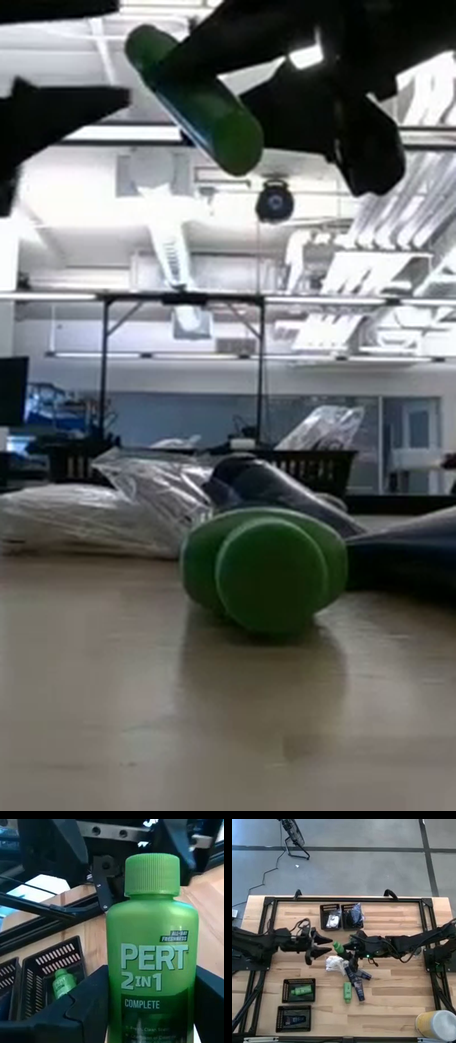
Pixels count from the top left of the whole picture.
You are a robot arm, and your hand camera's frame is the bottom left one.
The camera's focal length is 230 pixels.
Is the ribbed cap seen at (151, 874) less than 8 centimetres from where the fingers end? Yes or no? Yes
